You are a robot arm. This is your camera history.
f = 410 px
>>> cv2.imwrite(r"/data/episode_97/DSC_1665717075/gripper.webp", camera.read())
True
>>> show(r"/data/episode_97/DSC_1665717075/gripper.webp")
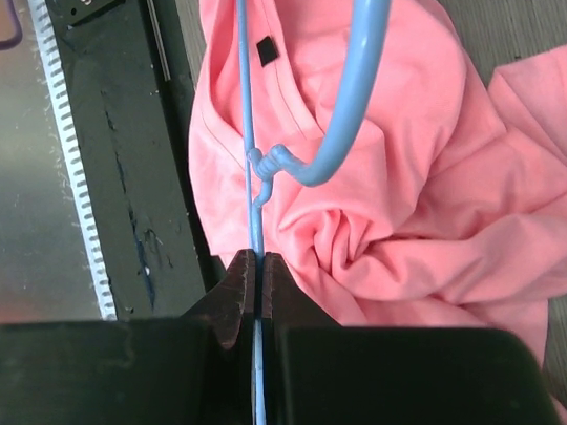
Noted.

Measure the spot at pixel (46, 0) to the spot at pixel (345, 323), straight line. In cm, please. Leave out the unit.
39.7

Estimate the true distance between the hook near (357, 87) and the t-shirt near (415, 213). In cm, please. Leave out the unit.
19.6

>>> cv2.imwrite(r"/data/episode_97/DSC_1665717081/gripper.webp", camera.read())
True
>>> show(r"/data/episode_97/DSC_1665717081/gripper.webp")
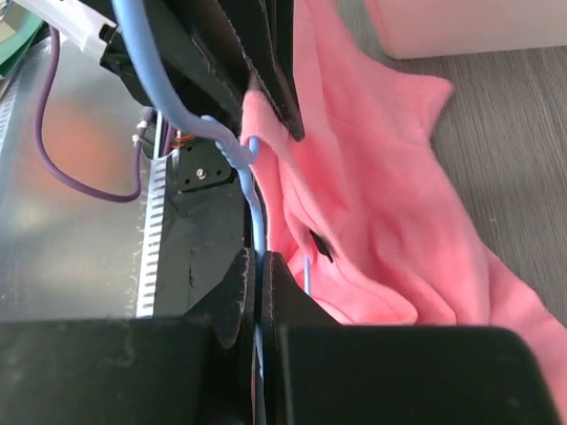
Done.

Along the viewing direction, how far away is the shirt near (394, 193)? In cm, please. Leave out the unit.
30.5

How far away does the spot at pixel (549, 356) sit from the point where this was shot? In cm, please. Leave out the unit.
24.4

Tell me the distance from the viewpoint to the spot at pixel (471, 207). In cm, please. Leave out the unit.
31.1

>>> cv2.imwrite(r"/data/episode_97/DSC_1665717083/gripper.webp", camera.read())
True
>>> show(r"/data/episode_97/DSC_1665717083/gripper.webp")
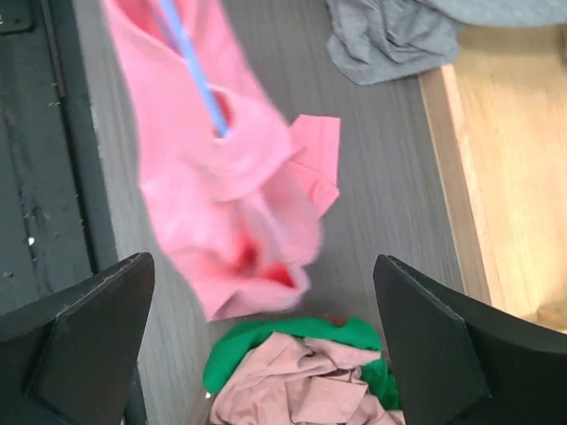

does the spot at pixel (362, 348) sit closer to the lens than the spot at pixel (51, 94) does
Yes

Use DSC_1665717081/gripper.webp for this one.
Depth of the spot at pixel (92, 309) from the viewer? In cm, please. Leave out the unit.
44.5

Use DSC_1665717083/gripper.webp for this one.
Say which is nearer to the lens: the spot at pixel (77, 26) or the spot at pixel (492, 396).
spot at pixel (492, 396)

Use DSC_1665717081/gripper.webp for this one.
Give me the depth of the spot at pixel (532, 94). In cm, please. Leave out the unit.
31.9

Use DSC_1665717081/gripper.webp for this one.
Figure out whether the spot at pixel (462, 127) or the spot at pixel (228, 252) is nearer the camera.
spot at pixel (462, 127)

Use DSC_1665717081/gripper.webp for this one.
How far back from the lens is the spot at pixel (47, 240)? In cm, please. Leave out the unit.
52.4

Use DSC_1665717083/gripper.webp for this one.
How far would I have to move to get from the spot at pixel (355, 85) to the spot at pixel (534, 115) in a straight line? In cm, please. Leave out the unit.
25.5

